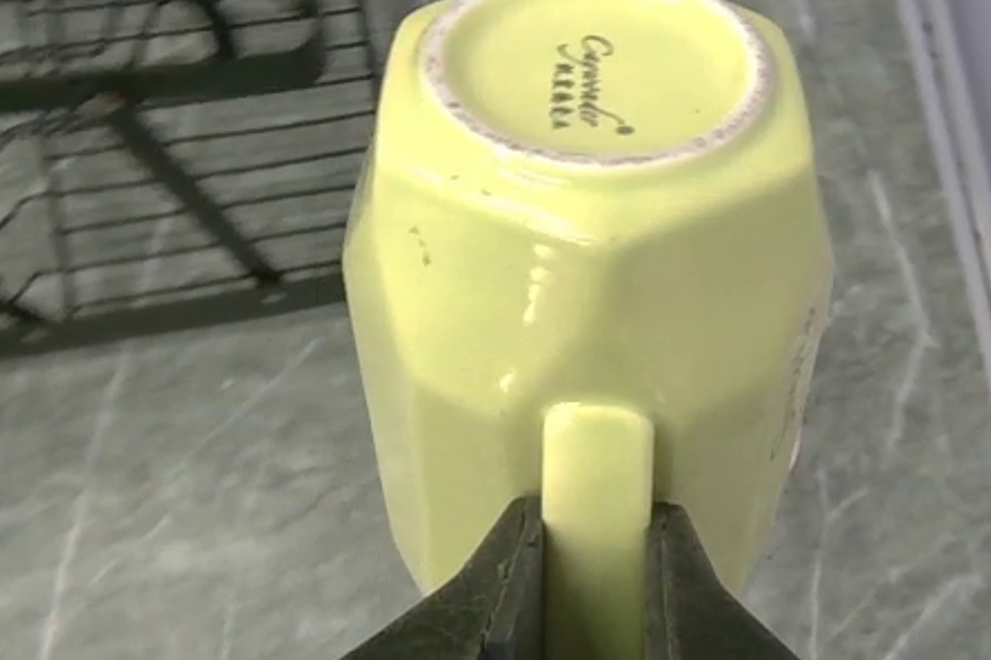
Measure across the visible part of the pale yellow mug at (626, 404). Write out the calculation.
True size ~ 7.2 cm
Opposite edges: (358, 343), (793, 443)
Size in the image = sqrt((793 - 358)**2 + (443 - 343)**2) = 446 px
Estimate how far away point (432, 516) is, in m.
0.158
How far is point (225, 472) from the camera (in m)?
0.452
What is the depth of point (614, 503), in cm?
13.0
